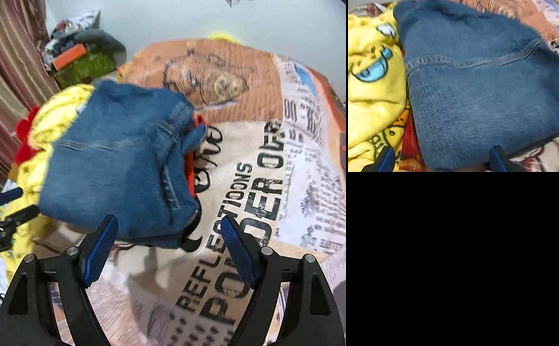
<question>Find the distance between the spot at pixel (548, 38) and the camera.
A) 0.087 m
B) 0.232 m
C) 0.379 m
D) 0.142 m</question>
<answer>C)</answer>
<question>camera to the spot at pixel (429, 161) distance pls
A) 0.134 m
B) 0.062 m</question>
<answer>A)</answer>
<question>how far is it the spot at pixel (526, 107) to the spot at pixel (506, 73)
A) 0.035 m
B) 0.053 m
C) 0.079 m
D) 0.119 m</question>
<answer>B)</answer>
<question>Which one is closer to the lens, the spot at pixel (526, 107) or the spot at pixel (443, 8), in this image?
A) the spot at pixel (526, 107)
B) the spot at pixel (443, 8)</question>
<answer>A)</answer>
<question>What's the distance to the spot at pixel (518, 127) from the camera position?
A) 0.150 m
B) 0.078 m</question>
<answer>A)</answer>
<question>What distance is the spot at pixel (430, 161) from the camera at?
A) 0.083 m
B) 0.052 m
C) 0.032 m
D) 0.133 m</question>
<answer>D)</answer>
